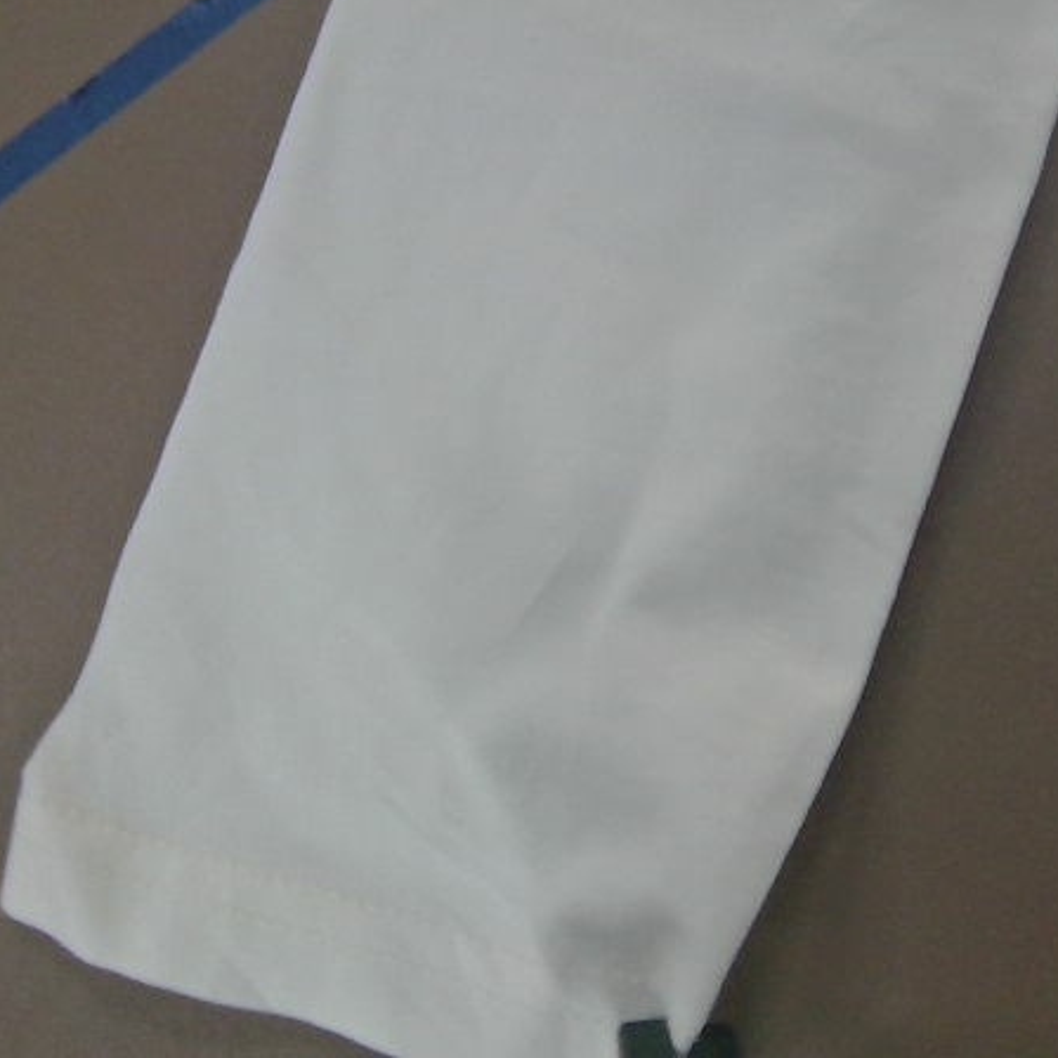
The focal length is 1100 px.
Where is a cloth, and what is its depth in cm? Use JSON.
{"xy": [435, 756], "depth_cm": 16.6}
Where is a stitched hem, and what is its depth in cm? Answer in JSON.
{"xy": [152, 910], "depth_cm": 16.8}
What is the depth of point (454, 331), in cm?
18.4
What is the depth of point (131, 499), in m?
0.184
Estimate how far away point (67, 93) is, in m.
0.203
